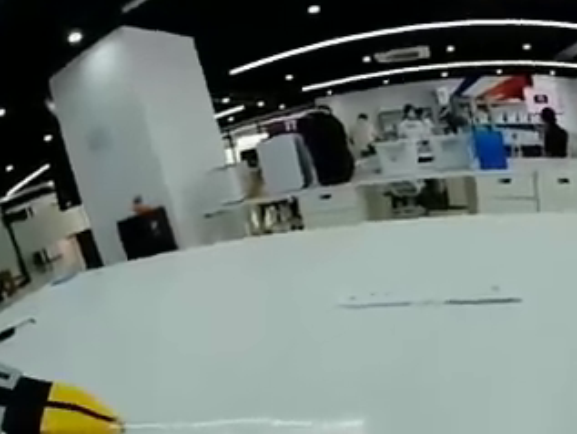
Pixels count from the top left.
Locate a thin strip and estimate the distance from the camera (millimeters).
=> (426,301), 551 mm
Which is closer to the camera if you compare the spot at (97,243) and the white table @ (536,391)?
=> the white table @ (536,391)
